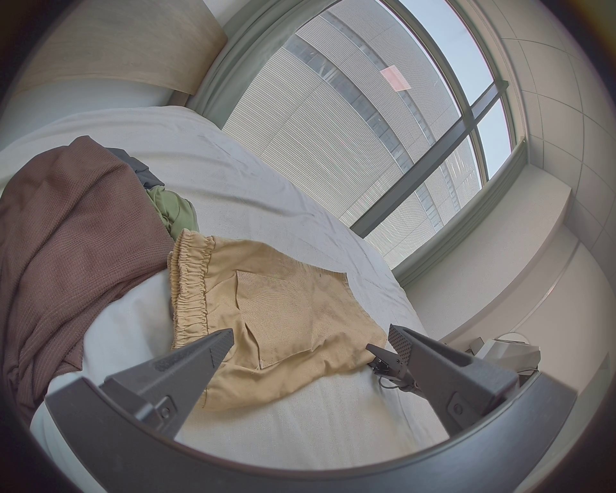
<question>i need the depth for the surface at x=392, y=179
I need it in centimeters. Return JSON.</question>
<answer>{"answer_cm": 130.2}</answer>
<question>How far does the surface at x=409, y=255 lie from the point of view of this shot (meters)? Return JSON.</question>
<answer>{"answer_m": 1.759}</answer>
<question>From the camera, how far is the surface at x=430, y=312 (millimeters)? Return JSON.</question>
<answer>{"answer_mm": 1563}</answer>
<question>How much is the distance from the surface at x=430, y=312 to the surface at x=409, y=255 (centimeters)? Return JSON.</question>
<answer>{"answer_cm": 71.3}</answer>
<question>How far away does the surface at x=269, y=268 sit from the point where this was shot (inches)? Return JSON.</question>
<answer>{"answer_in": 10.1}</answer>
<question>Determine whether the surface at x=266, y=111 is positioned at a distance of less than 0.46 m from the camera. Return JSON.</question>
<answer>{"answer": false}</answer>
